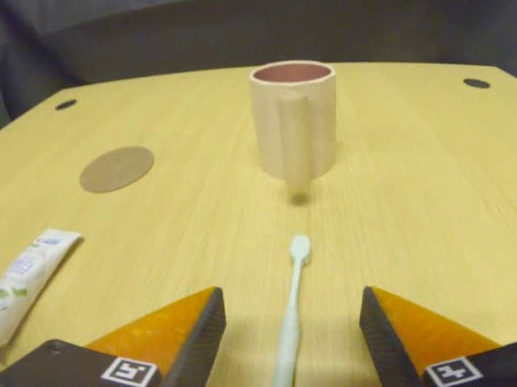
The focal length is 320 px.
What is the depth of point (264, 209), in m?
0.242
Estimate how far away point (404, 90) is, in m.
0.450
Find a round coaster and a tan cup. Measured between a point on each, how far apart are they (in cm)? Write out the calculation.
Round coaster: at (123, 164), depth ~ 31.1 cm
Tan cup: at (291, 84), depth ~ 21.9 cm
Offset across the image ~ 19.5 cm
Depth offset = 31.1 - 21.9 = 9.2 cm
Distance = sqrt(offset across the image**2 + depth offset**2) = sqrt(19.5**2 + 9.2**2) = 21.6 cm
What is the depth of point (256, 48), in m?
0.607
